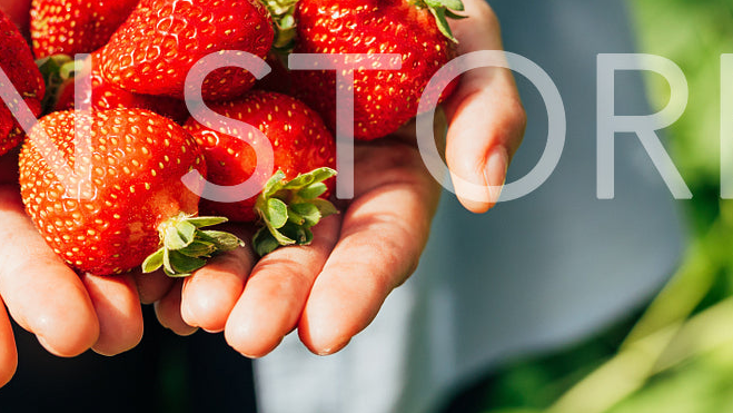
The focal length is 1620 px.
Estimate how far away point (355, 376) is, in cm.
50.4
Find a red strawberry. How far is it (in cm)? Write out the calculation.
Position in the image: (118, 193)
Opposite edges: (23, 141), (236, 247)
Span in pixels = √((236 − 23)² + (247 − 141)²) = 238 px
Physical span ≈ 5.7 cm
Depth = focal length × physical span / span in pixels = 1620 × 5.7 / 238 = 38.8 cm
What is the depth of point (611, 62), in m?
0.538
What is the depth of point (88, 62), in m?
0.429
